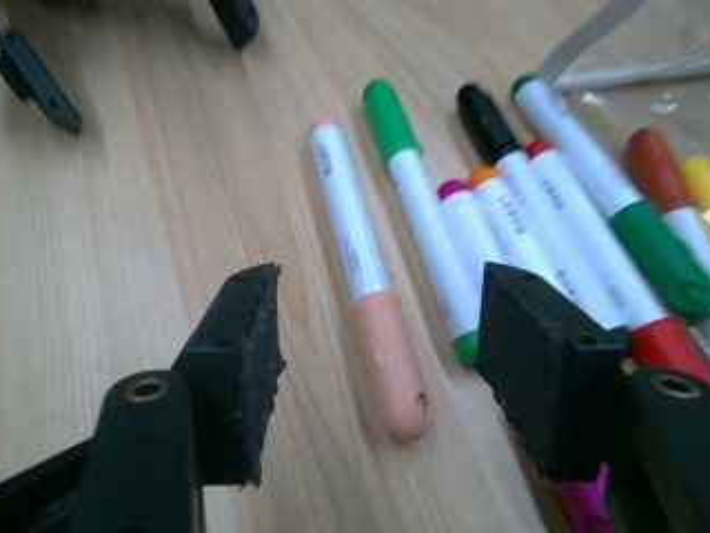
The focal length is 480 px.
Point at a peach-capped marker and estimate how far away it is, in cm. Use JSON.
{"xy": [396, 380], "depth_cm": 15.2}
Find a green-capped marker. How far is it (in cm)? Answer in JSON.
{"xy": [458, 296], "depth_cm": 16.8}
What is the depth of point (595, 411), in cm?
7.3
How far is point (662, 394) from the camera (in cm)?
6.5
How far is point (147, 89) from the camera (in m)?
0.227
